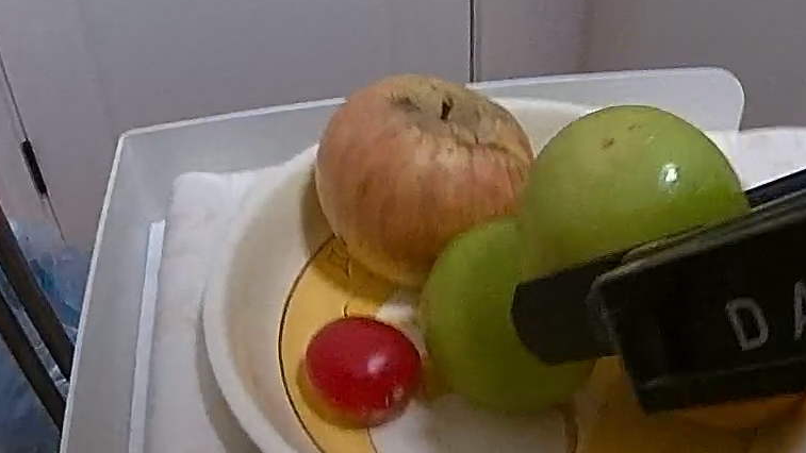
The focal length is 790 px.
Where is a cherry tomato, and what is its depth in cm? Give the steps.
Position in the image: (364, 369)
Edges: (306, 398), (413, 344)
Size in the image = √((413 − 306)² + (398 − 344)²) = 120 px
Physical size ≈ 3.5 cm
Distance = focal length × physical size / size in the image = 790 × 3.5 / 120 = 23.0 cm
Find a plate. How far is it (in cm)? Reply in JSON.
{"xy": [249, 369], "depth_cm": 22.5}
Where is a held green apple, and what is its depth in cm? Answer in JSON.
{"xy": [631, 188], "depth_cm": 14.9}
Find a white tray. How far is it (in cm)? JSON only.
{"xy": [122, 242], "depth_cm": 26.4}
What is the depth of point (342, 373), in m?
0.220
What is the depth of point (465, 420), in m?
0.234
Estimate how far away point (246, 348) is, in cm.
23.2
